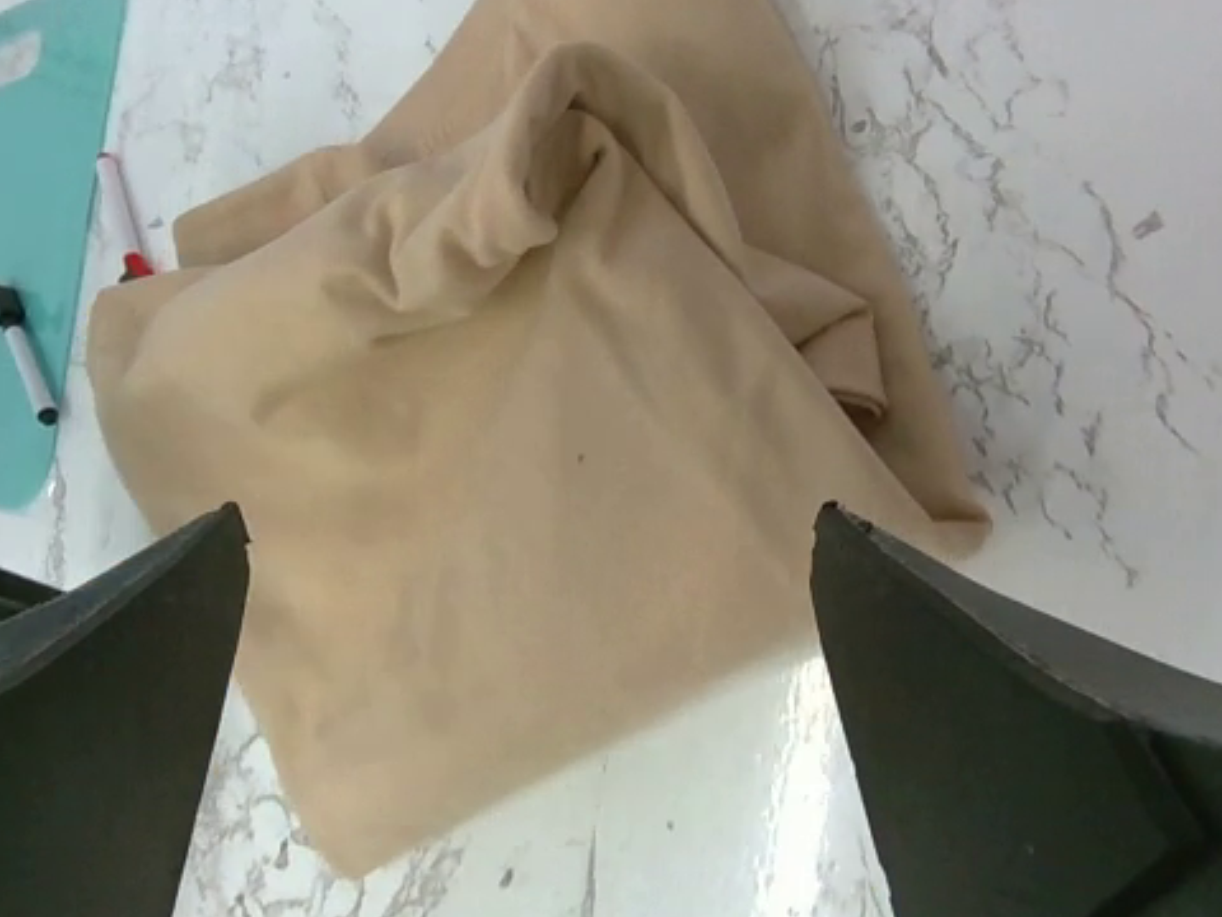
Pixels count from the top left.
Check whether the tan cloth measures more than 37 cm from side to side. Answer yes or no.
no
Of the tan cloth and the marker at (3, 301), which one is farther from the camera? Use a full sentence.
Between the marker at (3, 301) and the tan cloth, the more distant from the lens is the marker.
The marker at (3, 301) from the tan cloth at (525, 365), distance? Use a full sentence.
The 3D distance between the marker at (3, 301) and the tan cloth at (525, 365) comes to 40.2 cm.
